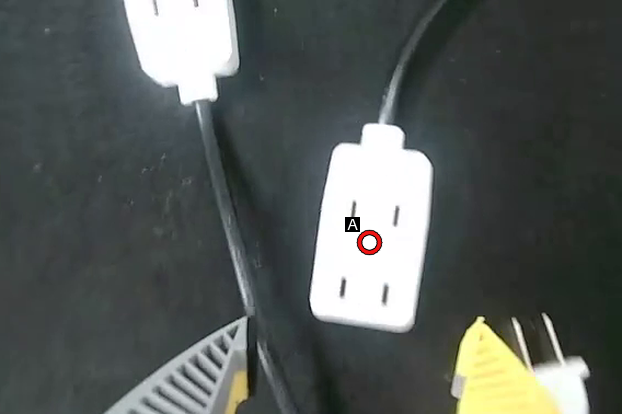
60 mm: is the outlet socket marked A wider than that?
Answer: no
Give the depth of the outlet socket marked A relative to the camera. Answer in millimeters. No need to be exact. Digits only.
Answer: 131
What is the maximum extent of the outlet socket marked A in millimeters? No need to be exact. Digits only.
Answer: 55
